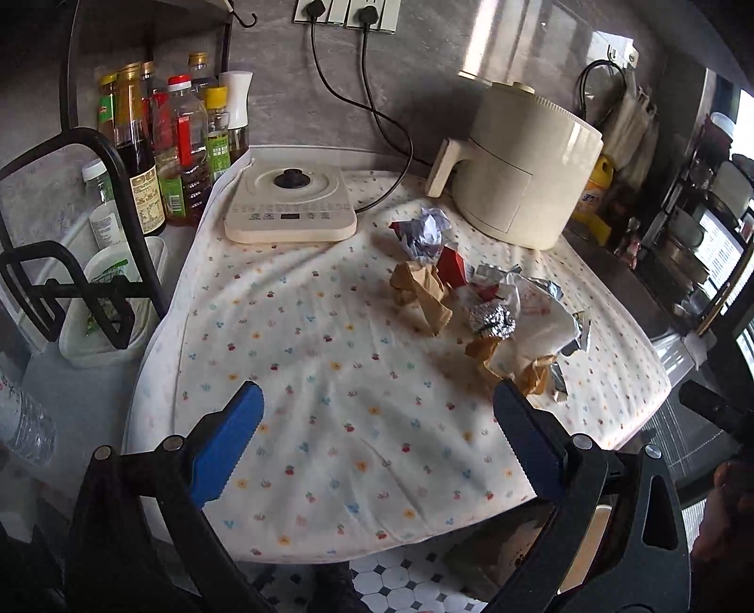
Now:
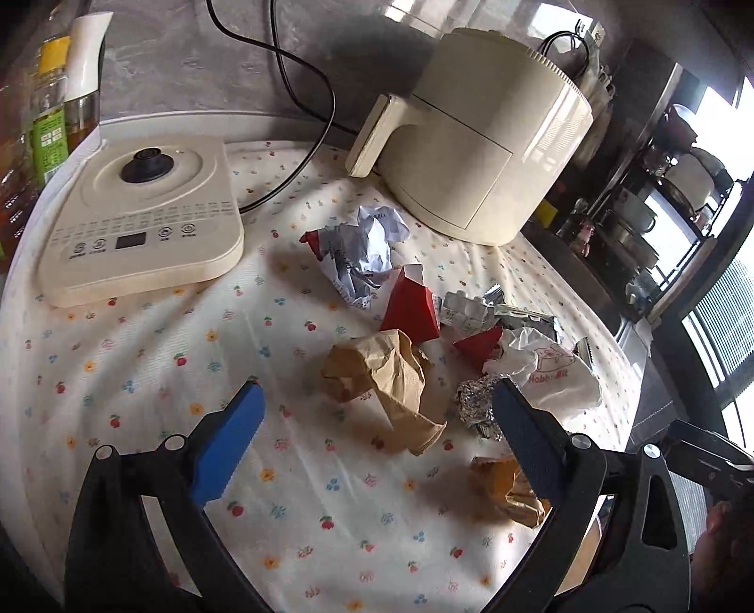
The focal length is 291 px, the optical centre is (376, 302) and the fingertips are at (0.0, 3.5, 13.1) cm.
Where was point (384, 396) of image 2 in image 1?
[418, 288]
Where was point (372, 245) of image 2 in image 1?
[426, 229]
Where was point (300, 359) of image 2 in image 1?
[381, 284]
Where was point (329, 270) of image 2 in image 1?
[405, 245]
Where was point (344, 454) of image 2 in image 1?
[395, 328]
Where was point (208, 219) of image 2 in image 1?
[336, 211]
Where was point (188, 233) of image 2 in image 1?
[325, 217]
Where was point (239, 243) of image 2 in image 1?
[354, 225]
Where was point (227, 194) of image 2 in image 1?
[346, 200]
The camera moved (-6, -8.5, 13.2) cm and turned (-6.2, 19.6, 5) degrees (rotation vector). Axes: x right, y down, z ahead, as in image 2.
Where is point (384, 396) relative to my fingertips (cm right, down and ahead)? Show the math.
In image 1: (418, 288)
Lens distortion: small
Without the rotation = (418, 288) rotated by (6.2, -19.6, -5) degrees = (314, 256)
Parallax in y = 256 − 396 = -140 px
Pixels from centre = 256 − 302 = -46 px
Depth = (focal length × move down − pixels from centre × move ahead) / parallax = (291 × (-8.5) − (-46) × 13.2) / (-140) = (-2473.5 − (-607.2)) / (-140) = -1866.3 / (-140) = 13.3 cm
Right of the camera ≈ 0.4 cm
Down from the camera ≈ 4.5 cm
Offset = (right, down, depth) − fingertips = (0.4, 4.5, 13.3) − (0.0, 3.5, 13.1) = (0.4, 1.0, 0.2) cm
If I closed now, would that point be between the fingertips? maybe
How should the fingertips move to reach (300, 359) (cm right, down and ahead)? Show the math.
In image 1: (381, 284)
Lens distortion: small
Without the rotation = (381, 284) rotated by (6.2, -19.6, -5) degrees = (274, 254)
Parallax in y = 254 − 359 = -105 px
Pixels from centre = 254 − 302 = -48 px
Depth = (focal length × move down − pixels from centre × move ahead) / parallax = (291 × (-8.5) − (-48) × 13.2) / (-105) = (-2473.5 − (-633.6)) / (-105) = -1839.9 / (-105) = 17.5 cm
Right of the camera ≈ -4.7 cm
Down from the camera ≈ 3.6 cm
Offset = (right, down, depth) − fingertips = (-4.7, 3.6, 17.5) − (0.0, 3.5, 13.1) = (-4.7, 0.1, 4.4) cm
If I closed now, would that point be between the fingertips? no
